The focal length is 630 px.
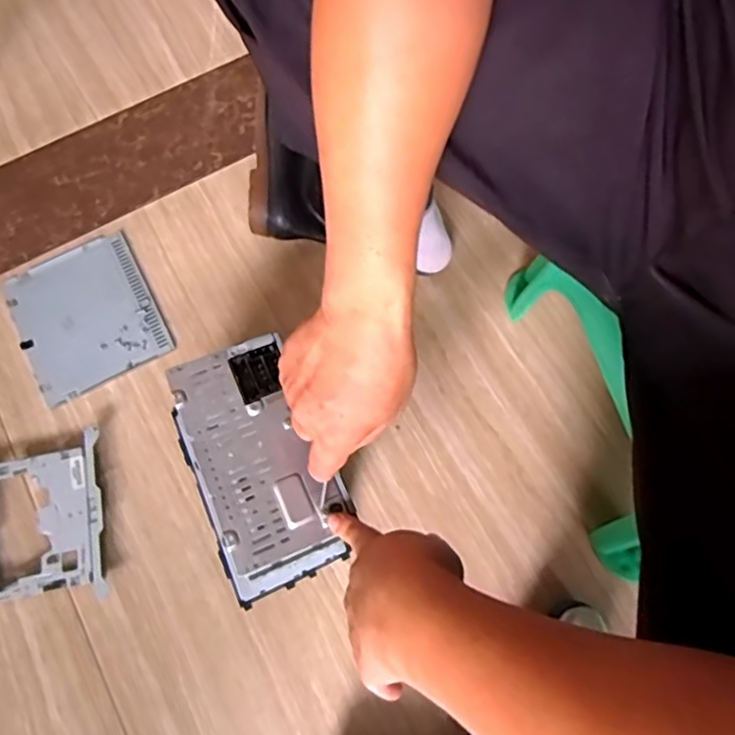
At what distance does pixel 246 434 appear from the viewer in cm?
51.3

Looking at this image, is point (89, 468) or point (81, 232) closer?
point (89, 468)

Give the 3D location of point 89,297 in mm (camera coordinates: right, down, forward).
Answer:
(-339, -86, 760)

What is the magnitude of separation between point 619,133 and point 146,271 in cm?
57.9

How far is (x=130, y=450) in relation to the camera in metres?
0.708

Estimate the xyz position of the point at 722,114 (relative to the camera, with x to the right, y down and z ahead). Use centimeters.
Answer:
(19.7, -14.0, 34.8)

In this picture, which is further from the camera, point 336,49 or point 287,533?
point 287,533

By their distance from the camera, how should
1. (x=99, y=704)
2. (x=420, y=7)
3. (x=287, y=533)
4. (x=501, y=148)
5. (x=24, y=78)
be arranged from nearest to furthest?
1. (x=420, y=7)
2. (x=501, y=148)
3. (x=287, y=533)
4. (x=99, y=704)
5. (x=24, y=78)

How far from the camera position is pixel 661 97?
0.374 metres

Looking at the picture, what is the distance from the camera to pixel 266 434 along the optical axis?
1.690ft

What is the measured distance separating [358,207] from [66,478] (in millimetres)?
494

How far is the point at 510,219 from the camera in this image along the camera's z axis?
44.7cm

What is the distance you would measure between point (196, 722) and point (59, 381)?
1.313 feet

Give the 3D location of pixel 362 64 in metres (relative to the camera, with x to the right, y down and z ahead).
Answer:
(-0.003, -0.155, 0.318)

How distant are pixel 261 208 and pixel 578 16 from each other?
1.479 feet

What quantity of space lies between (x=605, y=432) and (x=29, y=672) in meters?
0.658

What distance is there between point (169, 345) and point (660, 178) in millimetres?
556

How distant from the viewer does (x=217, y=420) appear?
512 millimetres

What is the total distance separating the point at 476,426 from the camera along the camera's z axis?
2.355ft

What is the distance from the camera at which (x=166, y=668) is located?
2.129 feet

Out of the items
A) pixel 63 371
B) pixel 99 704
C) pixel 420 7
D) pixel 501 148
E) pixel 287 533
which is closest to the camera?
pixel 420 7

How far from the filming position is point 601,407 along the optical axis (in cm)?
71.3

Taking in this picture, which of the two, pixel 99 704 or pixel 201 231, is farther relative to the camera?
pixel 201 231
